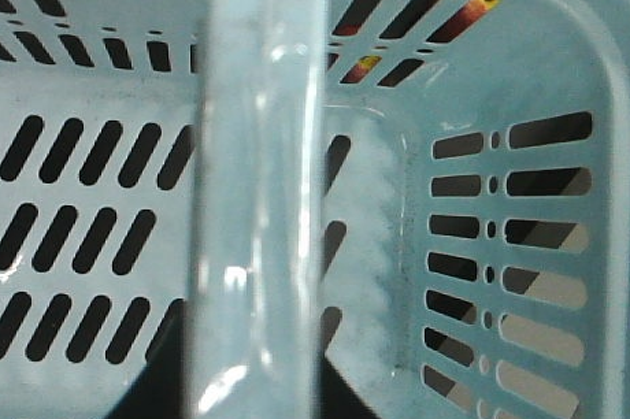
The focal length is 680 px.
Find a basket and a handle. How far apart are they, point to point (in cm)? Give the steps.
Basket: pixel (8, 67), depth ≈ 31.5 cm
Handle: pixel (252, 336), depth ≈ 7.2 cm
Offset across the image ≈ 12.9 cm
Depth offset = 31.5 - 7.2 = 24.3 cm
Total distance = sqrt(offset across the image^2 + depth offset^2) = sqrt(12.9^2 + 24.3^2) = 27.5 cm
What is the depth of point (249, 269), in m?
0.074
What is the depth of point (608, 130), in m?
0.186
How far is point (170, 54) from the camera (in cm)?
26.2
